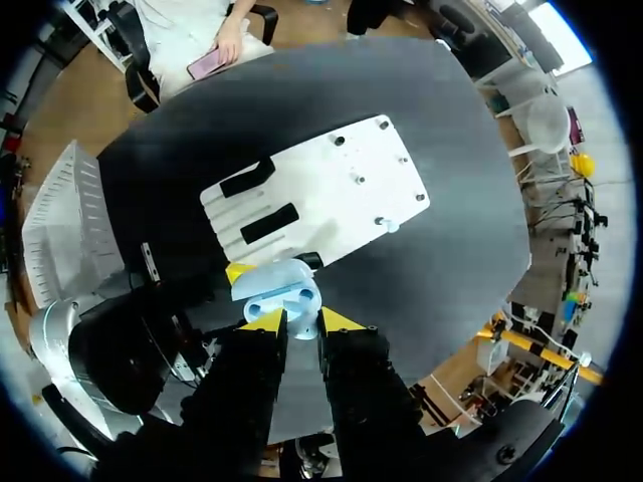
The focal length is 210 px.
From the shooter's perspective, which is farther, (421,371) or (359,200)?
(421,371)

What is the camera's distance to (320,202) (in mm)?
270

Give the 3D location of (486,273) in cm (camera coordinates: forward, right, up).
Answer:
(32.9, 37.4, -8.3)

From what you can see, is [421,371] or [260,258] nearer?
[260,258]

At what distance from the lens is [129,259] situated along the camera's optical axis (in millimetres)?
240

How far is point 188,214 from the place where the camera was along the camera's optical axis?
25.4 cm

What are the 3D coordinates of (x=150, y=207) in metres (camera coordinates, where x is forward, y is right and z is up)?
(0.244, -0.232, 0.039)

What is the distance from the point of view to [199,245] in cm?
25.7

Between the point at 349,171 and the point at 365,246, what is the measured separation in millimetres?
105

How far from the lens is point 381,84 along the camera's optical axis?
285 millimetres

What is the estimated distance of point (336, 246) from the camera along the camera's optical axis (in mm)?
275

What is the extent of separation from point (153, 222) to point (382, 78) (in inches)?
17.25

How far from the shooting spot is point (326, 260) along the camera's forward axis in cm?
27.4

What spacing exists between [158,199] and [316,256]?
237mm

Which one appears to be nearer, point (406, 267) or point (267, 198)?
point (267, 198)

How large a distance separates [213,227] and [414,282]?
0.303 m

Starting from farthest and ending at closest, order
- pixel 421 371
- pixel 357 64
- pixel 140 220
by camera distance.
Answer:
pixel 421 371, pixel 357 64, pixel 140 220

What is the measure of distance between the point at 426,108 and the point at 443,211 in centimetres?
19.3

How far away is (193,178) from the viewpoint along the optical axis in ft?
0.830

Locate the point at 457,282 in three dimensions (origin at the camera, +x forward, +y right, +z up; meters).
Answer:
(0.315, 0.271, -0.089)

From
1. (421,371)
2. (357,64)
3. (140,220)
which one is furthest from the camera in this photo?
(421,371)

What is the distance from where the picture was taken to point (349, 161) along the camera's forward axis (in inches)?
10.76

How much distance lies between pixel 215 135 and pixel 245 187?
103mm
